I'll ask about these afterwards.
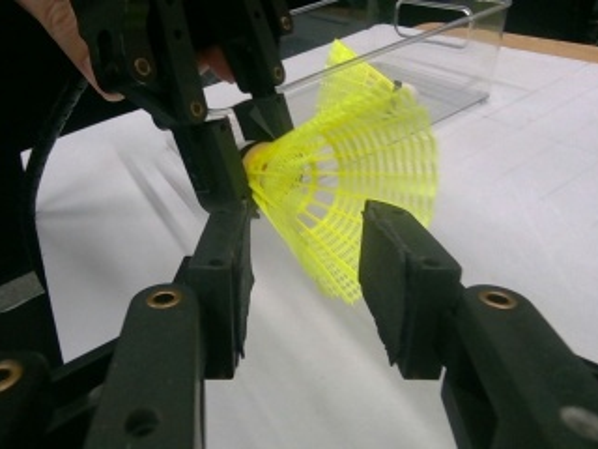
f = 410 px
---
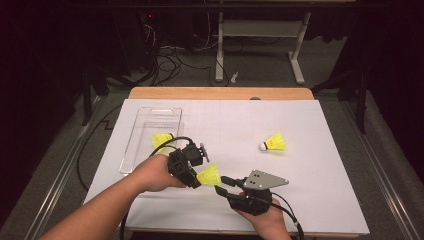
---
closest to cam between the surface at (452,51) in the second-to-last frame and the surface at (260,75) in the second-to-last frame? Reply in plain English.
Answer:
Should be the surface at (260,75) in the second-to-last frame.
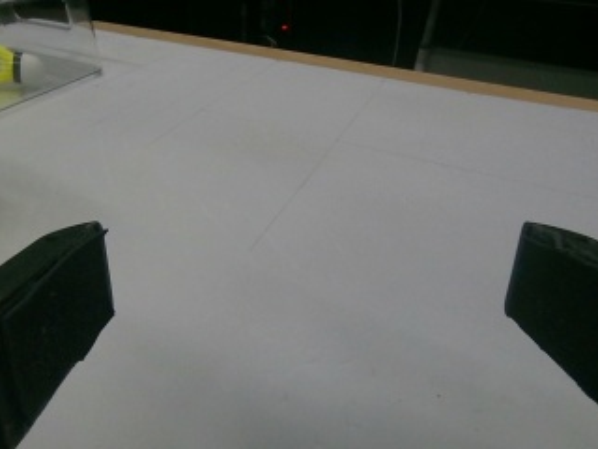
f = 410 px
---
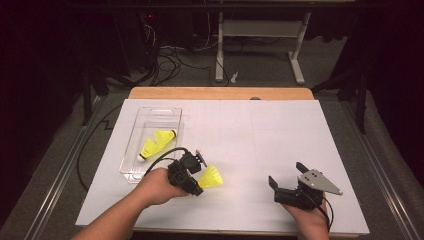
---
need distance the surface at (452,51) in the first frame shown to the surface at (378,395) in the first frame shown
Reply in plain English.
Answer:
About 25.1 centimeters, straight-line.
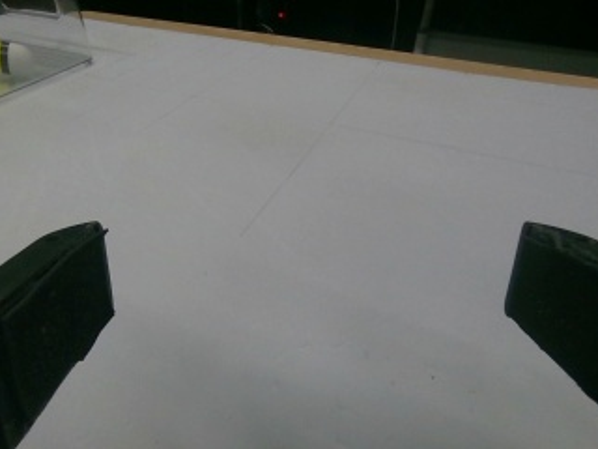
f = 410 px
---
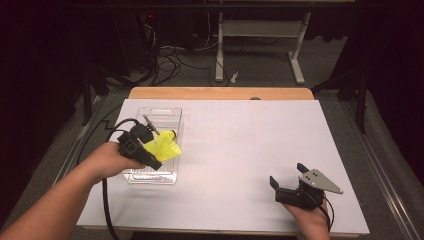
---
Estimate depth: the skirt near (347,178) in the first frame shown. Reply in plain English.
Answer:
It's about 14.1 centimeters away.
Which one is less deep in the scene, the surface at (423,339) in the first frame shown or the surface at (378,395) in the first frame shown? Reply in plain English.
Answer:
The surface at (423,339) in the first frame shown, by the look of it.
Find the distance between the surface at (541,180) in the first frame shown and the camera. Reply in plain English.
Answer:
Estimated at 26.4 centimeters.
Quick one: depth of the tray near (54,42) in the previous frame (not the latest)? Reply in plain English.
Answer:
34.3 centimeters or so.
